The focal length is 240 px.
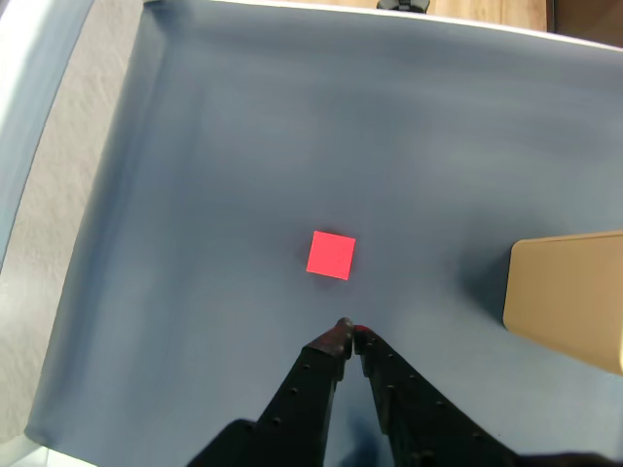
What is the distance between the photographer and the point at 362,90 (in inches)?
8.61

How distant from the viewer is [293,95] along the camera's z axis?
22.3cm

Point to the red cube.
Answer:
(330,256)

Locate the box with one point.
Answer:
[570, 297]

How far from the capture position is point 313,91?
22.2 cm
